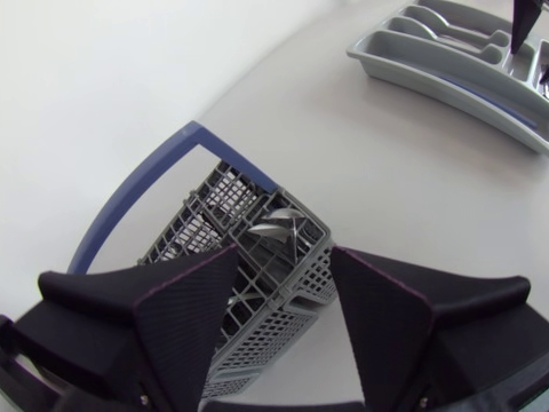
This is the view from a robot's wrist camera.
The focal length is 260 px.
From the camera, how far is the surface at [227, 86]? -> Around 59.7 cm.
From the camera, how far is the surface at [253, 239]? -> Around 19.7 cm.
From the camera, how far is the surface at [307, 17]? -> Around 60.0 cm.
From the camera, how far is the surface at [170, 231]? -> Around 25.5 cm.
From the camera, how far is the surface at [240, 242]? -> Around 20.3 cm.
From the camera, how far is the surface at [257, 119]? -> Around 47.1 cm.
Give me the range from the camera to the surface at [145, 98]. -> Around 49.6 cm.
